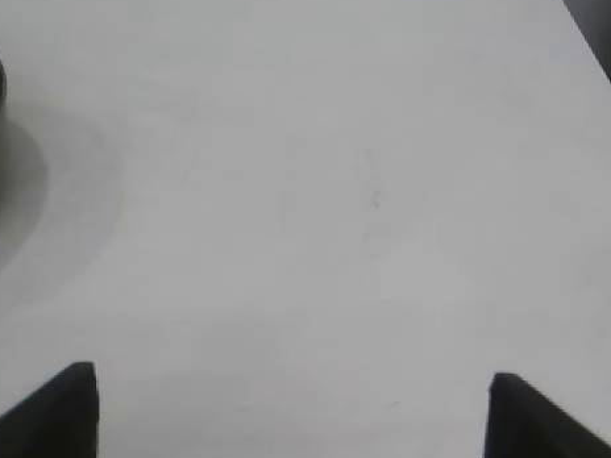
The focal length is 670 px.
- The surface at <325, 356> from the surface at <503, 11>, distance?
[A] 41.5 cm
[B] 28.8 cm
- [A] 41.5 cm
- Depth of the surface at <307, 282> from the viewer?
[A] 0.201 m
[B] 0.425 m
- [B] 0.425 m
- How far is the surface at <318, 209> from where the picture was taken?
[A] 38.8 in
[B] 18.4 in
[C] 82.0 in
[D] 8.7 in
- [B] 18.4 in
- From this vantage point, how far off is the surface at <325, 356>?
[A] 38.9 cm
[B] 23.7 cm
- [A] 38.9 cm
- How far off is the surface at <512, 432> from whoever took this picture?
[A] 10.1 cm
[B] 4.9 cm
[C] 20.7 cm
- [A] 10.1 cm
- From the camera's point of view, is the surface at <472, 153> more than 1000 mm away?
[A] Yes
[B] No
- [B] No
